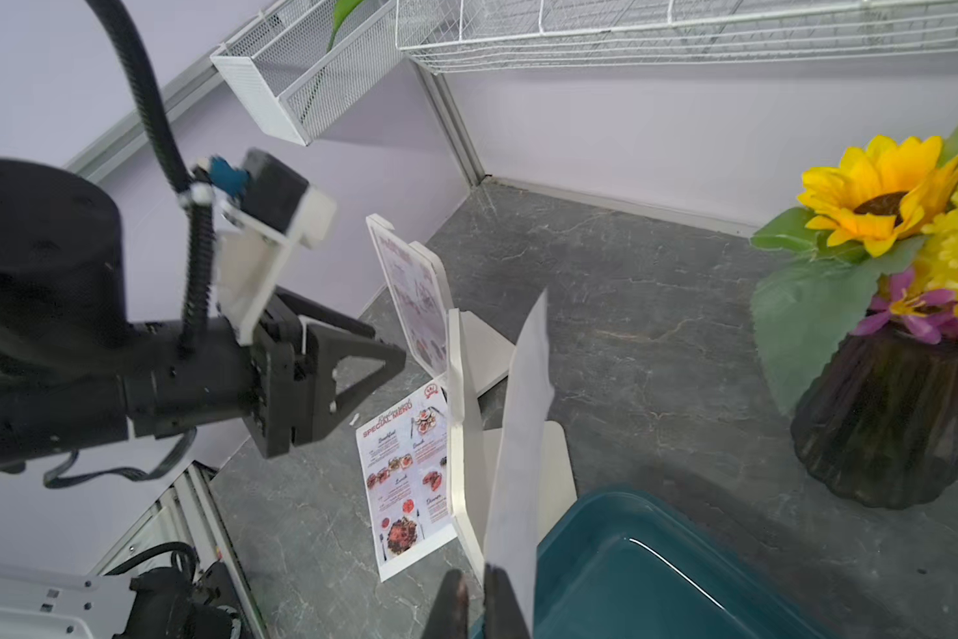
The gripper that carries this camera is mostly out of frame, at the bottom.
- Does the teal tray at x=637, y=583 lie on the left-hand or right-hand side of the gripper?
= right
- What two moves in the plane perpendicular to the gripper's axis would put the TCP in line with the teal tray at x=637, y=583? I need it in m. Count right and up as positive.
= (+0.145, -0.254)
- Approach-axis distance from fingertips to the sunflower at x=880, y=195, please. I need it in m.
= 0.186
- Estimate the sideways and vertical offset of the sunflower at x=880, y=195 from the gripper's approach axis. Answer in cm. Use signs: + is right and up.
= (+22.1, +5.1)
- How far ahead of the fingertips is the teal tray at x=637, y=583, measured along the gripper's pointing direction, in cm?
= 19.6
